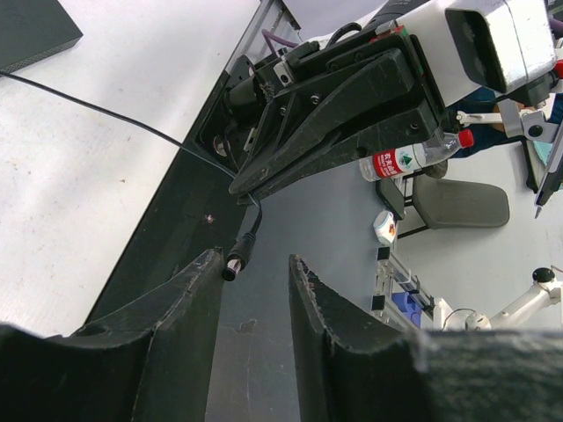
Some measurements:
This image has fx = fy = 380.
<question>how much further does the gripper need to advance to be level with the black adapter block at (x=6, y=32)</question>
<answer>0.242m</answer>
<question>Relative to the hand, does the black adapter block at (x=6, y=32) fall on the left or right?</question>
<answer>left</answer>
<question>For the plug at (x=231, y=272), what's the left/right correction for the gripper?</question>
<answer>left by 0.009m</answer>
